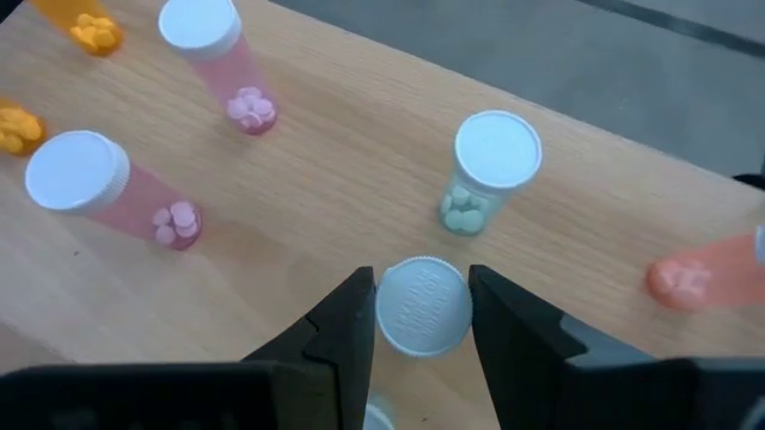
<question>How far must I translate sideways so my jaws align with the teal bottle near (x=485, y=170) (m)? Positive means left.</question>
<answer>-0.017</answer>
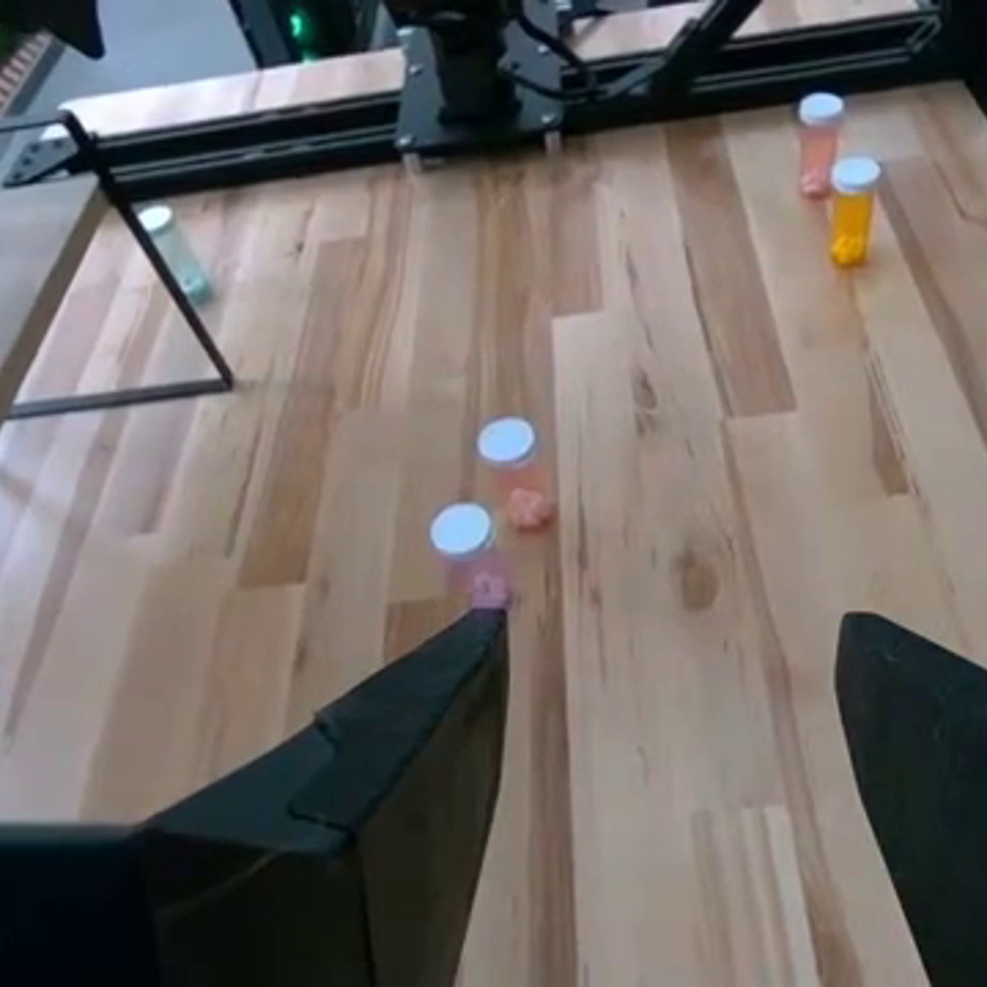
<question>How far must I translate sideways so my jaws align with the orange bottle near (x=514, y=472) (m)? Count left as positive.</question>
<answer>+0.056</answer>
